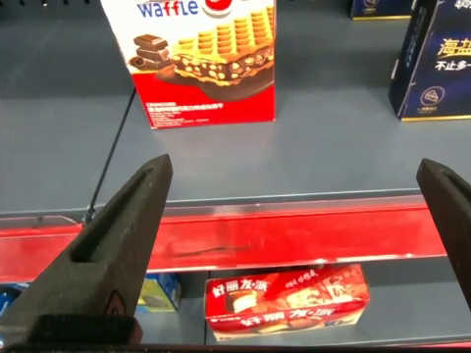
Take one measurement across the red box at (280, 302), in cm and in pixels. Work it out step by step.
Physical size ≈ 24.1 cm
Opposite edges: (204, 311), (369, 292)
Apparent size = √((369 - 204)² + (311 - 292)²) = 166 px
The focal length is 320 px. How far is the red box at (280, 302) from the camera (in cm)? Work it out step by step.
Distance = focal length · physical size / apparent size = 320 · 24.1 / 166 = 46.5 cm
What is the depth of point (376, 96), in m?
0.281
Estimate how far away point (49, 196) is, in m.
0.214
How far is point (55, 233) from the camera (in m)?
0.202
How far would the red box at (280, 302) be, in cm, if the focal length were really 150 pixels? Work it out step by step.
Distance = focal length · physical size / apparent size = 150 · 24.1 / 166 = 21.8 cm
